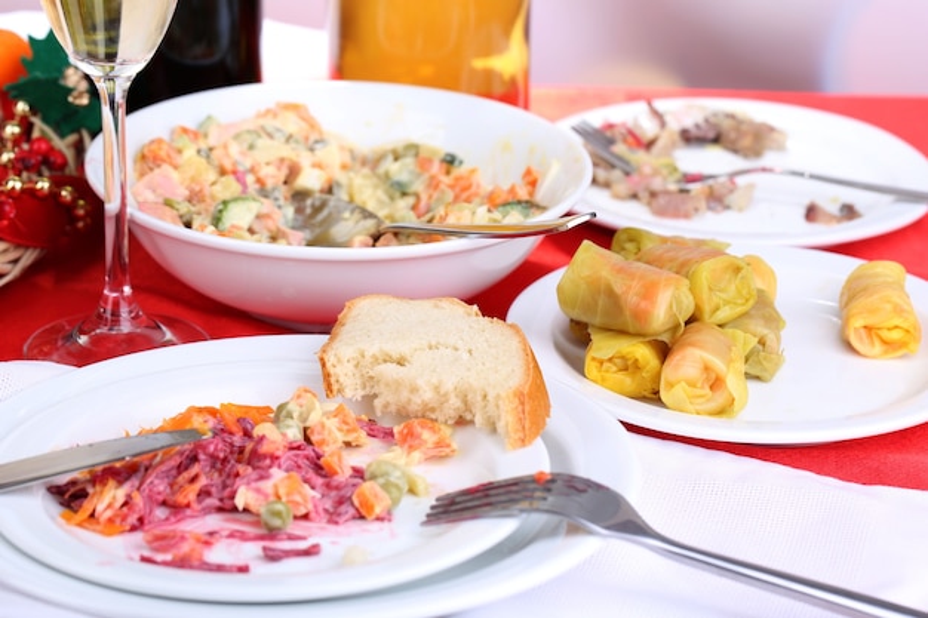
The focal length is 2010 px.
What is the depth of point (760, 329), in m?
0.837
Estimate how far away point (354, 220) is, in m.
0.908
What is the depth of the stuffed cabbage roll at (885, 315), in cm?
85.7
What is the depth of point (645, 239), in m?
0.911
